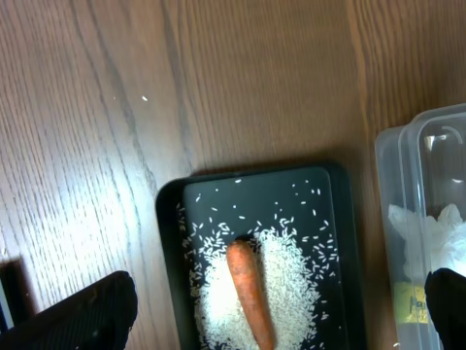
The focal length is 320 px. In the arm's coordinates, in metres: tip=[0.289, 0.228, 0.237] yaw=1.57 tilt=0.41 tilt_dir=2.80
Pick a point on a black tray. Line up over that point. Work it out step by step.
Black tray: pixel (264, 189)
Where the gripper would land: (245, 190)
Offset right in the picture: about 0.021 m
Offset up in the picture: about 0.001 m
Picture right, in the arm's axes = (cos(yaw), sin(yaw)) = (cos(1.57), sin(1.57)) = (0.001, 1.000)
Picture up, in the arm's axes = (-sin(yaw), cos(yaw)) = (-1.000, 0.001)
Move = offset right * picture right + offset up * picture up = 0.021 * (0.001, 1.000) + 0.001 * (-1.000, 0.001) = (-0.001, 0.021) m
New position = tip + move = (0.289, 0.228) + (-0.001, 0.021) = (0.288, 0.249) m
Distance to move = sqrt((-0.001)^2 + 0.021^2) = 0.021 m
Lined up before moving (within 0.02 m)? 0.021 >= 0.02, so no
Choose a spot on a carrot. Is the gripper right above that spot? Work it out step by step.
Carrot: pixel (241, 262)
Where the gripper would land: (245, 190)
Offset right in the picture: about -0.005 m
Offset up in the picture: about -0.070 m
Picture right, in the arm's axes = (cos(yaw), sin(yaw)) = (cos(1.57), sin(1.57)) = (0.001, 1.000)
Picture up, in the arm's axes = (-sin(yaw), cos(yaw)) = (-1.000, 0.001)
Move = offset right * picture right + offset up * picture up = -0.005 * (0.001, 1.000) + (-0.070) * (-1.000, 0.001) = (0.070, -0.005) m
New position = tip + move = (0.289, 0.228) + (0.070, -0.005) = (0.359, 0.223) m
Distance to move = sqrt(0.070^2 + (-0.005)^2) = 0.070 m
Lined up (within 0.02 m)? 0.070 >= 0.02, so no
